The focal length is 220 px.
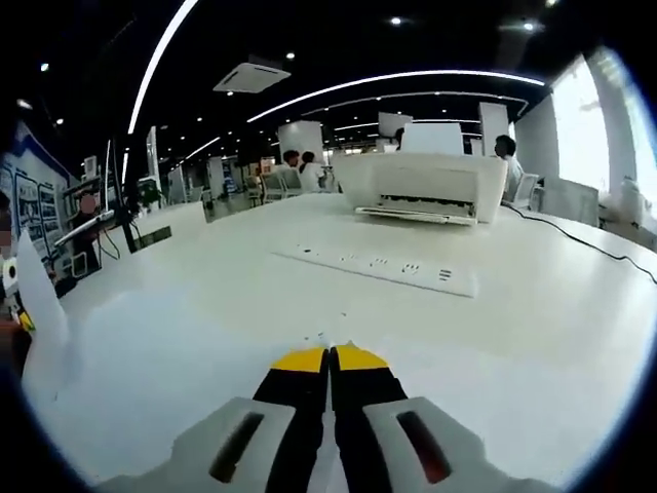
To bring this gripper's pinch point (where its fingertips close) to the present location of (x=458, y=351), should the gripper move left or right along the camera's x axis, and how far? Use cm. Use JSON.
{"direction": "right", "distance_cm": 8.4}

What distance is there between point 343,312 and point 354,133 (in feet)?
19.367

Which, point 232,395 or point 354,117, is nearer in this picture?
point 232,395

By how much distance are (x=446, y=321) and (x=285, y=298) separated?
0.159 metres

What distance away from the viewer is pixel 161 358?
0.429 ft

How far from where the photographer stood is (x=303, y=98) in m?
3.798

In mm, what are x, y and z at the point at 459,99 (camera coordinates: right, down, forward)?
(3231, -3739, 3659)

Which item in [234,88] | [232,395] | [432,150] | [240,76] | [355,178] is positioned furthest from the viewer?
[234,88]

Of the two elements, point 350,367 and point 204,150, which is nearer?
point 350,367

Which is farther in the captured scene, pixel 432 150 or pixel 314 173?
pixel 314 173

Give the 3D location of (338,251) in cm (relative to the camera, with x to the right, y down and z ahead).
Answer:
(1.3, 0.3, 33.0)

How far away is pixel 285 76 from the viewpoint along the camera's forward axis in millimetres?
2525

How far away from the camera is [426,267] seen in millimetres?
252

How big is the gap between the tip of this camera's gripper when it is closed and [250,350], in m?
0.082

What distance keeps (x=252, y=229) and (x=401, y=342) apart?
1.470 ft

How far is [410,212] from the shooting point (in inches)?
17.91

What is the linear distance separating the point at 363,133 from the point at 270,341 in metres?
5.912

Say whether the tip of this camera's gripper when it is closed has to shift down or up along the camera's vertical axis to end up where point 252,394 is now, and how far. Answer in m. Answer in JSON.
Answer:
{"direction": "down", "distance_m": 0.041}

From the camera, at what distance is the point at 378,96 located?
13.477ft

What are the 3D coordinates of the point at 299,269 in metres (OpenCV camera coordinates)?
(-0.040, 0.027, 0.282)

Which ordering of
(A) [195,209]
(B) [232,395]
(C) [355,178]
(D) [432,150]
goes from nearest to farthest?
(B) [232,395], (C) [355,178], (D) [432,150], (A) [195,209]

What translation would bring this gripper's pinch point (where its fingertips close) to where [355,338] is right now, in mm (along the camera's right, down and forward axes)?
(9, 15, 32)

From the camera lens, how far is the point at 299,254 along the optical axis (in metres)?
0.331

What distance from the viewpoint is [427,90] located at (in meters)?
3.505

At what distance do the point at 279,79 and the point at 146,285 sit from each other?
12.023 ft

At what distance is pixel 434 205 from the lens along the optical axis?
48.4cm

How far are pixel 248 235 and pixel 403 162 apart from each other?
391 millimetres
